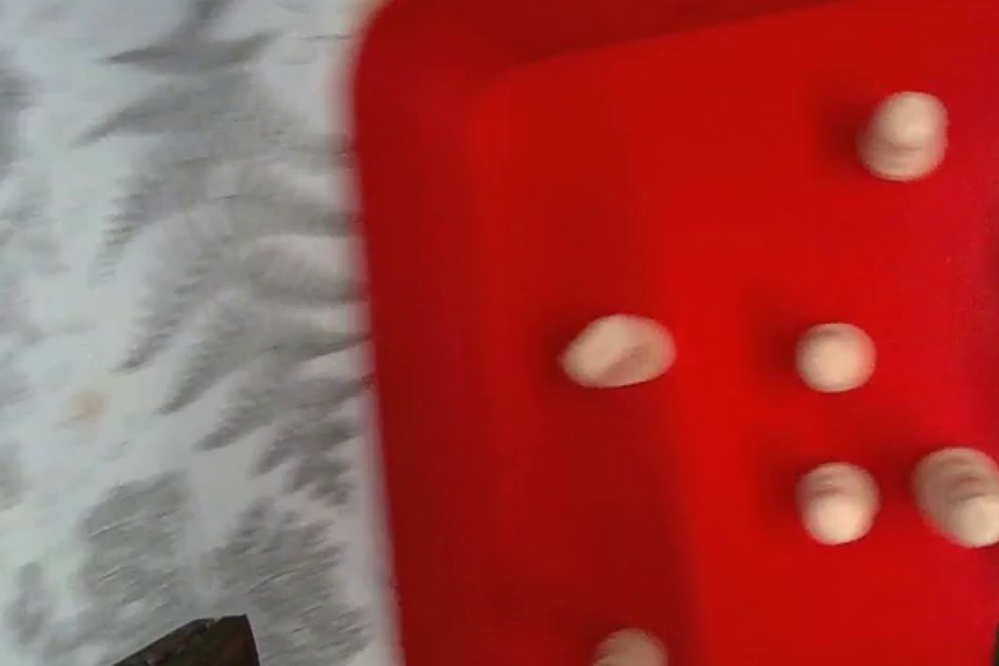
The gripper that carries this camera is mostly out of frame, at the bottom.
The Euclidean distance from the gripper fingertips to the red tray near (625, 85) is 5.9 inches.
